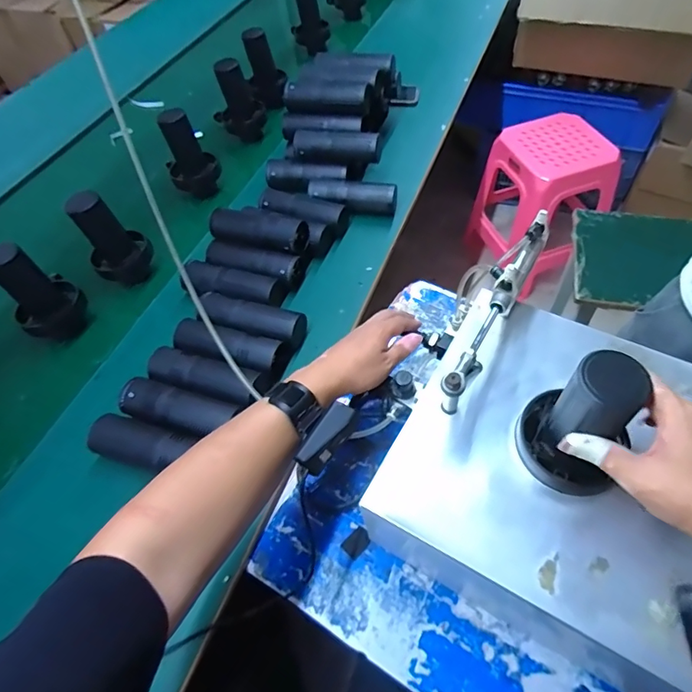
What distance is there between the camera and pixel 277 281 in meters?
0.741

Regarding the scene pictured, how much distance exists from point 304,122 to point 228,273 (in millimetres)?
382

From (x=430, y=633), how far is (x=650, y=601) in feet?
0.768

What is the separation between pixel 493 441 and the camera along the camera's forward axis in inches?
18.03

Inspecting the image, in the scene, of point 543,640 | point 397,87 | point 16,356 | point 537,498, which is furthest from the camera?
point 397,87

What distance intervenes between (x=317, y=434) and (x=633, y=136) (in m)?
1.690

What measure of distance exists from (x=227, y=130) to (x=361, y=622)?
1.031 metres

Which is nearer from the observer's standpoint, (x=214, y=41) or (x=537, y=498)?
(x=537, y=498)

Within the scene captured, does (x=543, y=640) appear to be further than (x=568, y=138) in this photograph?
No

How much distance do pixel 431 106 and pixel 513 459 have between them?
94.6 centimetres

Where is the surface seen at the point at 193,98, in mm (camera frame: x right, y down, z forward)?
(-408, -670, 1261)

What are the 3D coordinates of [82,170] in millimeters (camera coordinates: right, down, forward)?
(-601, -402, 1089)

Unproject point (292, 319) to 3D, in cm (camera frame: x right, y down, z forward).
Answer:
(-7.7, -3.9, 68.9)

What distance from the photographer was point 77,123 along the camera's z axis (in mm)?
1192

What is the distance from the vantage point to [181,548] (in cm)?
36.8

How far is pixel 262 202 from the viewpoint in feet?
2.836

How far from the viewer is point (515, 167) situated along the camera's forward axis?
1.433 metres

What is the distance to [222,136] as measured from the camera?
3.595 ft

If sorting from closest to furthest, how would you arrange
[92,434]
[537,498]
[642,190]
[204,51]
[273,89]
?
[537,498] < [92,434] < [273,89] < [204,51] < [642,190]

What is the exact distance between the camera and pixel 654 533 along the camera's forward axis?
0.393 m

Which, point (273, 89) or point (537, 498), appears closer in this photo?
point (537, 498)

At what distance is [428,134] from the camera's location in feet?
3.378

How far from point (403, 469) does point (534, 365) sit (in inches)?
7.22
